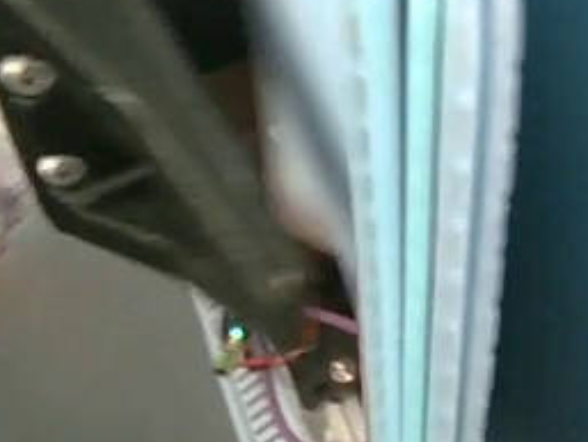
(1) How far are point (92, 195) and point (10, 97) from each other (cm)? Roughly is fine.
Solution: Close to 2 centimeters.
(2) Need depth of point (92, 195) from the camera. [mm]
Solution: Estimated at 163 millimeters.
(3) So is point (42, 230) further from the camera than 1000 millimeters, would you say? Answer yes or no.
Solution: no
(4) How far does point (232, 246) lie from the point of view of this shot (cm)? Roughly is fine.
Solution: The camera is 12 centimeters from point (232, 246).
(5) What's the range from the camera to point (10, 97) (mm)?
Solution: 156 millimeters.
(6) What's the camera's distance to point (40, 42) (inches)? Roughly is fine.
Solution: Roughly 5 inches from the viewpoint.
